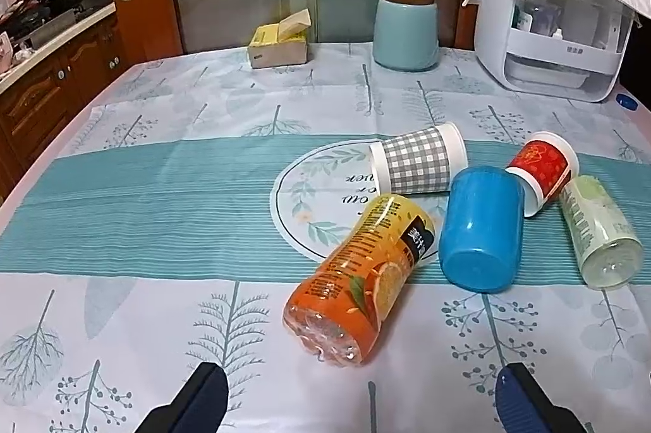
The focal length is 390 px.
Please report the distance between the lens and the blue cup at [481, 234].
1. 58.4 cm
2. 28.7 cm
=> 2.
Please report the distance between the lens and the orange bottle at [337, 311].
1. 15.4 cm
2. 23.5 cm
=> 2.
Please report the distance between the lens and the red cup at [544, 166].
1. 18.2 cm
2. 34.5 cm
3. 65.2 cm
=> 2.
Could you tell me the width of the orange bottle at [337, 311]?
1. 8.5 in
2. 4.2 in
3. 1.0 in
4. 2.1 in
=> 4.
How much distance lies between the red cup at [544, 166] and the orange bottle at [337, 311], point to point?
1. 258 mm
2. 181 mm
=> 1.
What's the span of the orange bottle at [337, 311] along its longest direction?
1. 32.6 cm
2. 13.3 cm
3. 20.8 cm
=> 2.
